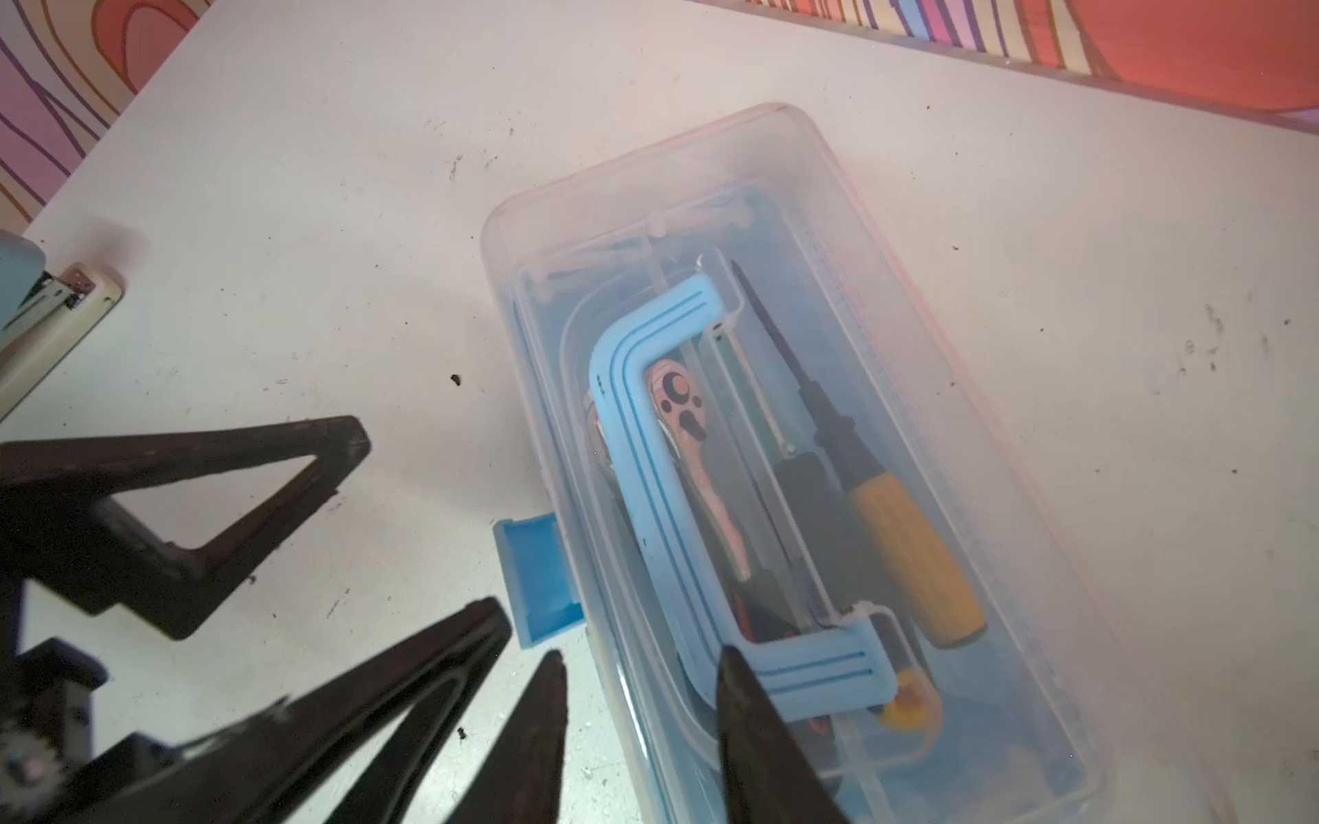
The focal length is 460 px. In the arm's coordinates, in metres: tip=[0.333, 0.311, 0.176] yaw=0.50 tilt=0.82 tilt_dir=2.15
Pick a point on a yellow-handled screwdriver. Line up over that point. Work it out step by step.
Yellow-handled screwdriver: pixel (922, 568)
Where the gripper would land: (655, 620)
Error right in the image: about 0.095 m
Error up in the image: about 0.020 m
Image right, in the arm's axes = (cos(yaw), sin(yaw)) = (cos(0.50), sin(0.50)) = (0.878, 0.479)
Image up, in the arm's axes = (-sin(yaw), cos(yaw)) = (-0.479, 0.878)
Move = error right * image right + error up * image up = 0.095 * (0.878, 0.479) + 0.020 * (-0.479, 0.878) = (0.074, 0.063) m
New position = tip + move = (0.333, 0.311) + (0.074, 0.063) = (0.407, 0.374) m
Length of the move = sqrt(0.074^2 + 0.063^2) = 0.097 m
Lined up already (within 0.02 m)? 0.097 >= 0.02, so no
